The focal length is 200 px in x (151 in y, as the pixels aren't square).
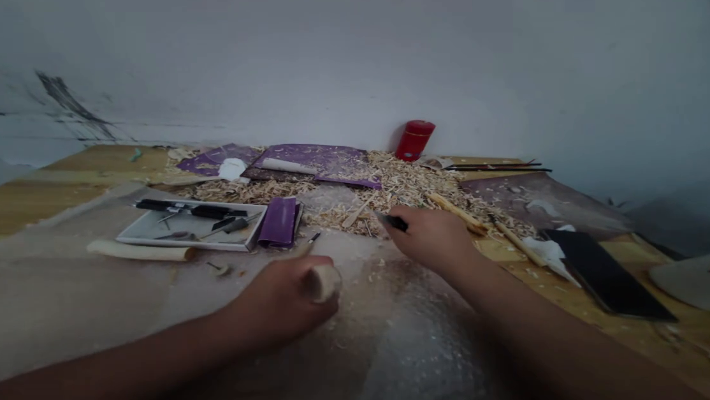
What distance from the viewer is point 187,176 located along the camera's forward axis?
408 mm

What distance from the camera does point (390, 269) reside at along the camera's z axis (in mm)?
277

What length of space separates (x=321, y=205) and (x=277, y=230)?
0.11 metres

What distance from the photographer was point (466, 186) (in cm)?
47.0

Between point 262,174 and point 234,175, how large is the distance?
0.06 metres

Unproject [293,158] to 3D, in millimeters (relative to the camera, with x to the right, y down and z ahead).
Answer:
(-152, -135, 479)

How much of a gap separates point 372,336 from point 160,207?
37.9 centimetres

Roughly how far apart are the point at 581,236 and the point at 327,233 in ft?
1.46

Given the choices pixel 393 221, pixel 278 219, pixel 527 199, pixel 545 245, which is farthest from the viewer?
pixel 527 199

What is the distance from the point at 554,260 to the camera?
31.9cm

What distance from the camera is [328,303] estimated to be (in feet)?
0.46

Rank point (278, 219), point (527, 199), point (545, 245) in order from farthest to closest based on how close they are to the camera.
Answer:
point (527, 199)
point (545, 245)
point (278, 219)

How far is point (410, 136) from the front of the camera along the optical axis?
506 millimetres

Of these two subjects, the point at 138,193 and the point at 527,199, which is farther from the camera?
the point at 527,199

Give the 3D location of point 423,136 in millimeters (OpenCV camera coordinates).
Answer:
(168, -207, 502)

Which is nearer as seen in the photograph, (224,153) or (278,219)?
(278,219)

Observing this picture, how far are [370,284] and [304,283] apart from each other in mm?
129

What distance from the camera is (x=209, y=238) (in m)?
0.29

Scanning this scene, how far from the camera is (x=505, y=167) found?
0.57 metres

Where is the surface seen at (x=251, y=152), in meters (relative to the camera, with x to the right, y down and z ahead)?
(-0.273, -0.165, 0.509)

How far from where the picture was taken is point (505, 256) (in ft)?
1.09

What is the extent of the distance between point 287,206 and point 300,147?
11.55 inches

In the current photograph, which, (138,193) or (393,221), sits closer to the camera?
(393,221)
